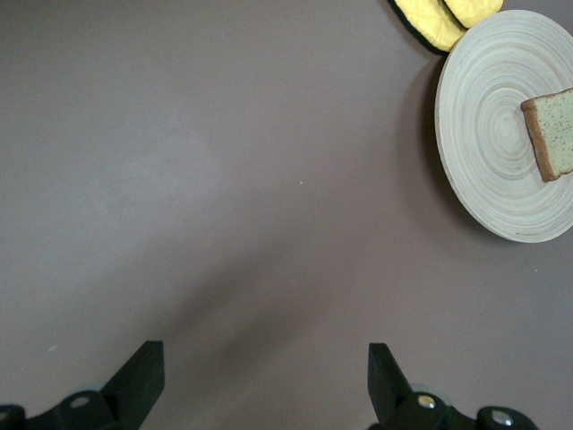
Input: Depth reading at the point at 360,210?
Output: 405mm
Input: Which sits in front relative to the camera, the point at 476,164 or the point at 163,174?
Output: the point at 163,174
Input: Tell which is farther away: the point at 279,54 or the point at 496,102.
Output: the point at 496,102
Input: Can you tell how far the point at 284,127 is from the camera?
Output: 375mm
Input: What's the depth of the point at 365,388 in this frame?
Output: 404mm
